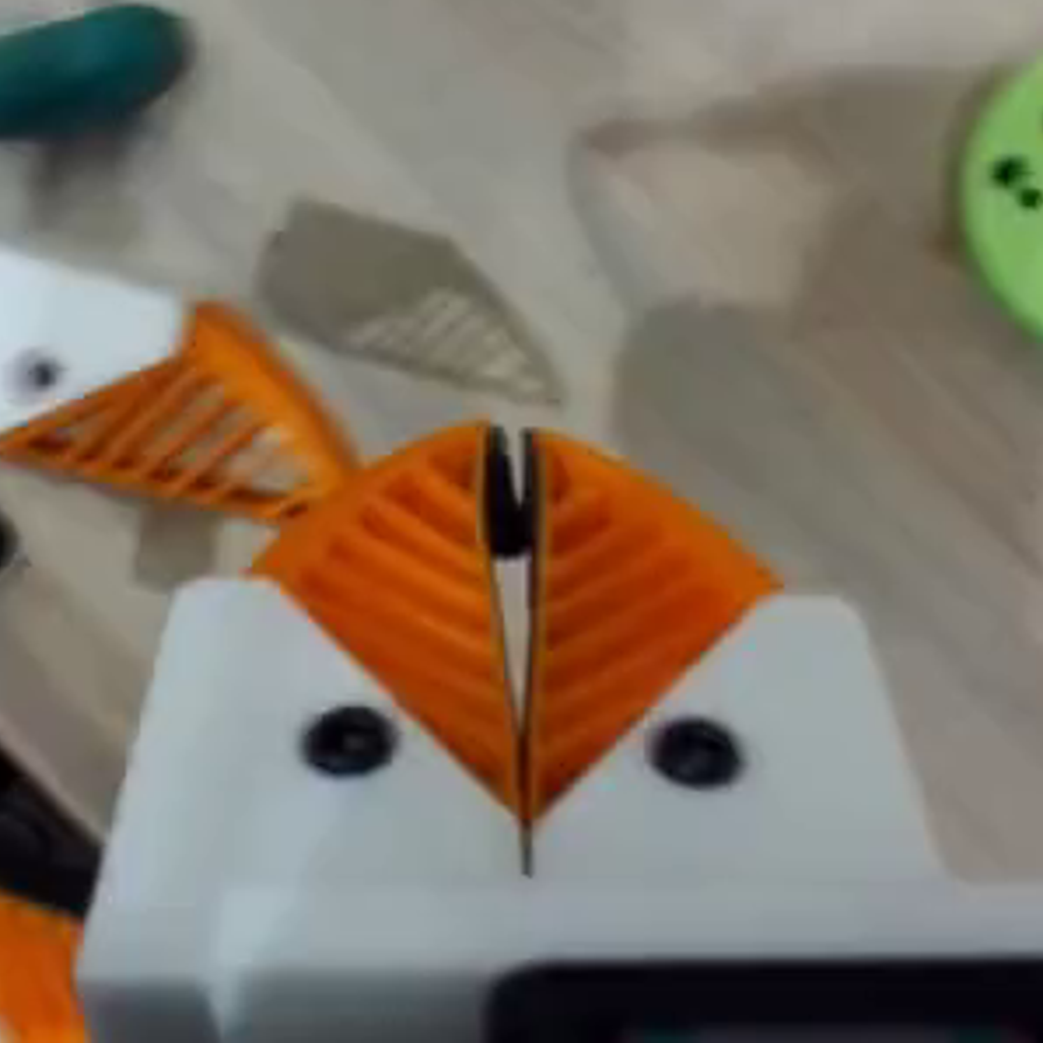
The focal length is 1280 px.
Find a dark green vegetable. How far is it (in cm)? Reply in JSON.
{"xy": [47, 71], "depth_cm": 37.8}
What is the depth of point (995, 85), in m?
0.357
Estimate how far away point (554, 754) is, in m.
0.148
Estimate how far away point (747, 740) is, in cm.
14.0
